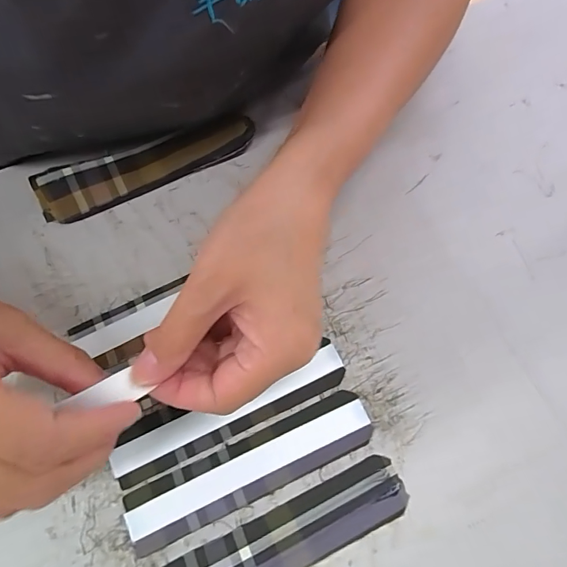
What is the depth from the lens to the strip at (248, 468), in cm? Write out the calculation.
Edges: (131, 536), (368, 416)
True size parallel to the image plane ≈ 15.1 cm
Size in pixels = √((368 − 131)² + (536 − 416)²) = 266 px
Focal length ≈ 430 px
Distance = focal length × true size ÷ size in pixels = 430 × 15.1 ÷ 266 = 24.4 cm
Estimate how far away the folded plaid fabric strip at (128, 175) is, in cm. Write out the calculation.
Edges: (38, 202), (255, 130)
True size parallel to the image plane ≈ 15.8 cm
Size in pixels = √((255 − 38)² + (202 − 130)²) = 229 px
Distance = focal length × true size ÷ size in pixels = 430 × 15.8 ÷ 229 = 29.7 cm
